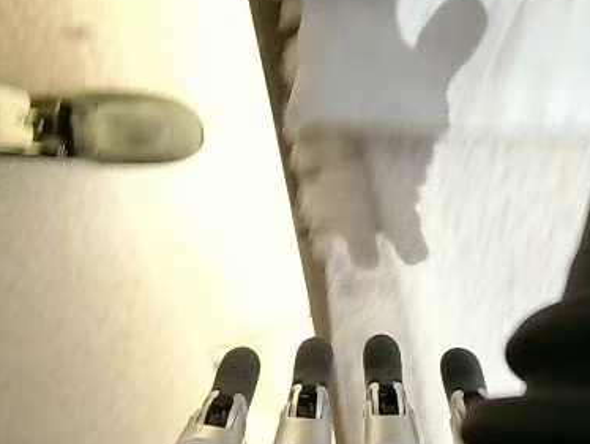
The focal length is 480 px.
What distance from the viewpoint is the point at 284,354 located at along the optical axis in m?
0.478

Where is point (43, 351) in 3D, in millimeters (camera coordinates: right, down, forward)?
(-224, 117, 461)

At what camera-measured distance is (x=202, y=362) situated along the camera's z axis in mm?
477

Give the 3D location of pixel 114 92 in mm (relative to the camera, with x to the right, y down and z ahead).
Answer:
(-141, -103, 406)

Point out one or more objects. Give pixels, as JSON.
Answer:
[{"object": "hanging cloth", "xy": [376, 70]}]

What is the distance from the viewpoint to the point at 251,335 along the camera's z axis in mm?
472

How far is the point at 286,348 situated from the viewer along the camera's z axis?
0.477 metres

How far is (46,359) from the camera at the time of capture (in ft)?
1.520

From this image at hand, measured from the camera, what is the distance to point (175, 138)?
417 millimetres

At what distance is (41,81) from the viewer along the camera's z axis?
1.323 feet

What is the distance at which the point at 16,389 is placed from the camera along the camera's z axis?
0.469 meters
